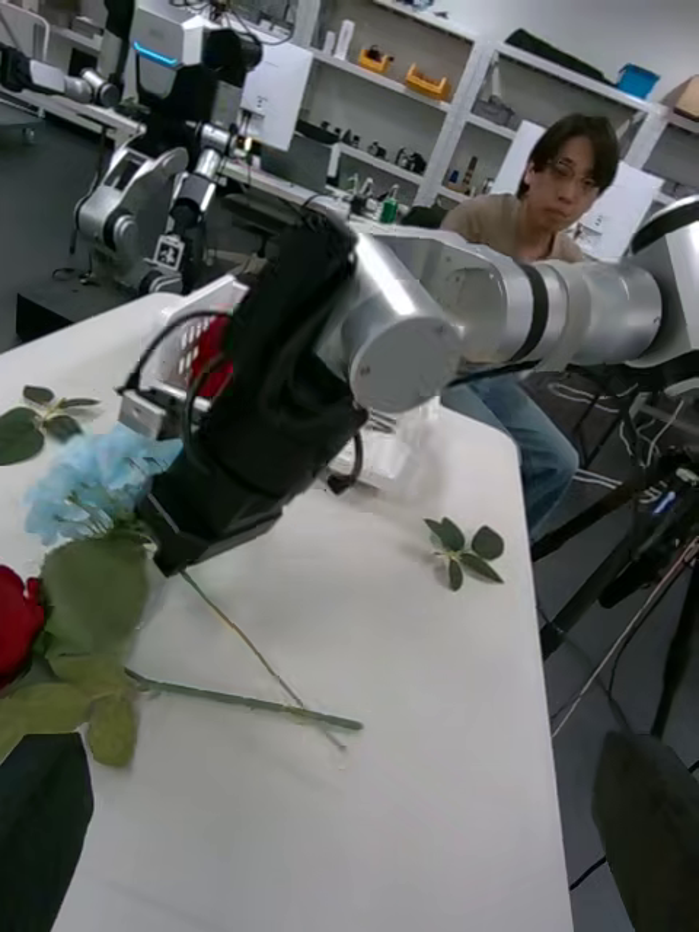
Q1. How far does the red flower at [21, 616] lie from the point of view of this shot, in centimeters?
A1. Around 37 cm.

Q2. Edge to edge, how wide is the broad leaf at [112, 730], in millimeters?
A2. Somewhere near 30 mm.

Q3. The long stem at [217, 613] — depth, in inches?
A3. That's 20 in.

